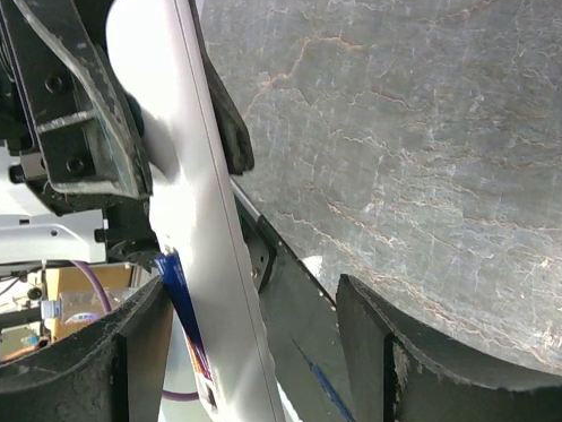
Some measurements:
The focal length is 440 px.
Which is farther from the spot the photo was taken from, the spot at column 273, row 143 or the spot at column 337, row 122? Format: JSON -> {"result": "spot at column 273, row 143"}
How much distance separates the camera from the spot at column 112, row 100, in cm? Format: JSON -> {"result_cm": 11.6}
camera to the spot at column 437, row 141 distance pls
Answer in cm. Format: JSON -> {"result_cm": 27.6}
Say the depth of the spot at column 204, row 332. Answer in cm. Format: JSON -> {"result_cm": 12.6}
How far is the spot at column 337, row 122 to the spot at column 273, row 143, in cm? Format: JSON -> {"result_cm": 10.0}
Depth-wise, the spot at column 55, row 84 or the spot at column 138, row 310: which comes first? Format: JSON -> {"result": "spot at column 138, row 310"}
